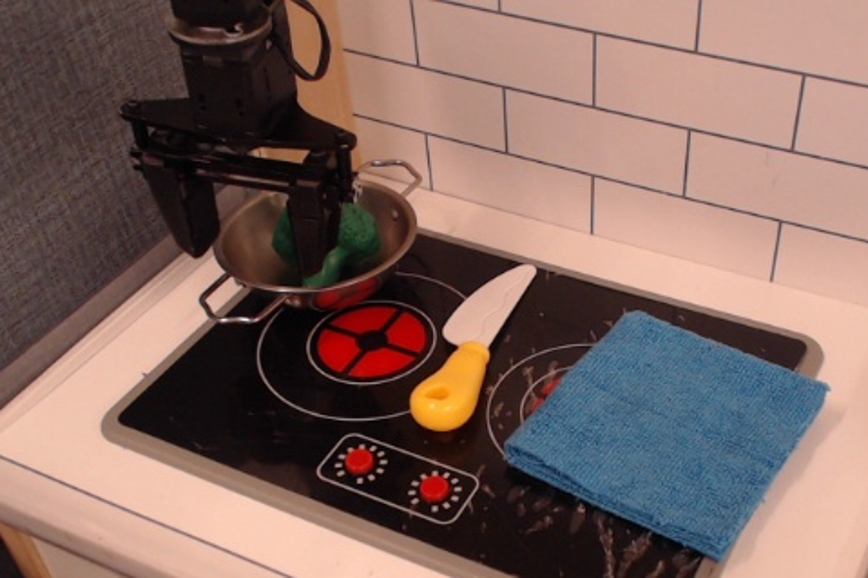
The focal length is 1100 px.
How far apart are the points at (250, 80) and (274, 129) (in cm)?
2.7
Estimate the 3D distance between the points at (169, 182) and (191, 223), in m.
0.024
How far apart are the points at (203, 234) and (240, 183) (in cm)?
4.1
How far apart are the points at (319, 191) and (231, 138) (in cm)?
4.1
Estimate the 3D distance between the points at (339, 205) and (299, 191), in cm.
3.2
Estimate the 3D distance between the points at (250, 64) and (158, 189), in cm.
7.8
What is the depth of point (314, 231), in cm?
47.7
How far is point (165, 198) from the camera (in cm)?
48.2
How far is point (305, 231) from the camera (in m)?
0.478
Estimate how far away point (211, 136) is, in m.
0.457
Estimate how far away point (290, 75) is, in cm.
47.7
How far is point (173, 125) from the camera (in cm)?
46.2
